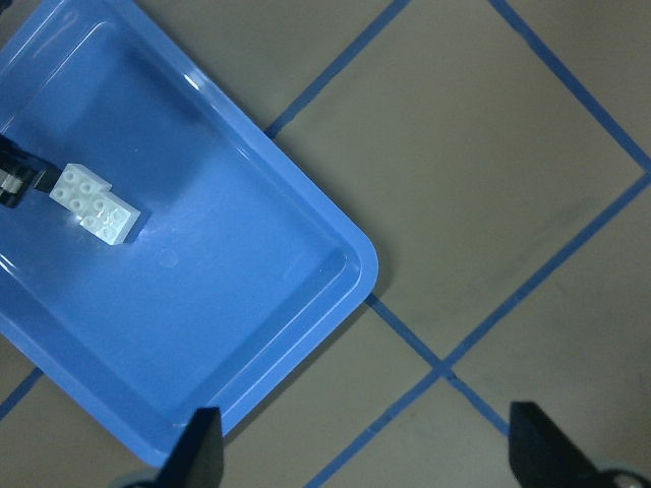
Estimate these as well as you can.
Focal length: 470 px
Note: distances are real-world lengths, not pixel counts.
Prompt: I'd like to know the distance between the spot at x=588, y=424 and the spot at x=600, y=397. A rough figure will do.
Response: 3 centimeters

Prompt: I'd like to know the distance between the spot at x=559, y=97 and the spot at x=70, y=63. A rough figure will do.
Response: 39 centimeters

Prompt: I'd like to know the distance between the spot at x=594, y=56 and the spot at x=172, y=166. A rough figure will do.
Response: 35 centimeters

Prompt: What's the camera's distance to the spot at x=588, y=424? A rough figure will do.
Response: 41 centimeters

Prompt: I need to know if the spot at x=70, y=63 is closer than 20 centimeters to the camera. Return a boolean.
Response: false

